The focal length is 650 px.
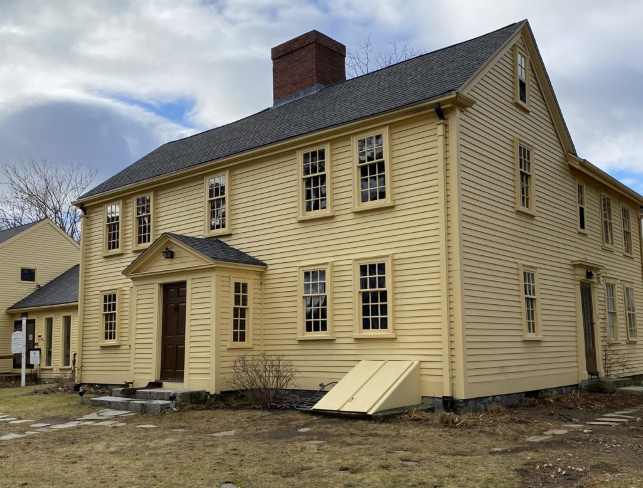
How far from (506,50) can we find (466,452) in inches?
366

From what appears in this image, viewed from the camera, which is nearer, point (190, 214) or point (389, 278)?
point (389, 278)

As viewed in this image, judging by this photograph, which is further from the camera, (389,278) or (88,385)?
(88,385)

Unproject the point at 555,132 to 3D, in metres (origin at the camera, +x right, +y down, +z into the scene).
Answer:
(5.79, -2.76, 16.08)

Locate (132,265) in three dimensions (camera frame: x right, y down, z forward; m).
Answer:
(-4.48, 0.50, 15.38)

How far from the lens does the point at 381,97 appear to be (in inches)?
547

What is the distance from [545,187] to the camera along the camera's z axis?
15.1 m

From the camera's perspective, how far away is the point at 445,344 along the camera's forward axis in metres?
11.3

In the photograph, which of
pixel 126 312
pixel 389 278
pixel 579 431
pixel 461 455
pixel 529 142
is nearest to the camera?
pixel 461 455

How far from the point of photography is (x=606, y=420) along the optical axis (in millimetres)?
10766

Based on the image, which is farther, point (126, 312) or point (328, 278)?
point (126, 312)

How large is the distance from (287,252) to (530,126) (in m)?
6.23

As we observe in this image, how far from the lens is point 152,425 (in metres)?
10.8

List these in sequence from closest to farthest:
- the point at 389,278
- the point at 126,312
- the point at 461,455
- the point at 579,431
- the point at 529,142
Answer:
the point at 461,455 → the point at 579,431 → the point at 389,278 → the point at 529,142 → the point at 126,312

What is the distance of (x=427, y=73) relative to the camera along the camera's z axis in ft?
46.6

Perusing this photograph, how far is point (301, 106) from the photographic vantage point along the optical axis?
17.4m

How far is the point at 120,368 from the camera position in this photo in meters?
17.5

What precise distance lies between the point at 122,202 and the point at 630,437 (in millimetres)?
14054

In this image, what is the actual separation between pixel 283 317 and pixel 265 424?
12.8 ft

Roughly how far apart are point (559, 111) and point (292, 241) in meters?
7.51

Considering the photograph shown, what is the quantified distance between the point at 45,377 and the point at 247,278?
15057 millimetres

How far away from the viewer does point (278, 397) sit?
13.4m

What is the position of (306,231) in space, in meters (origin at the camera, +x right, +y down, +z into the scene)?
(-0.33, -0.28, 13.93)
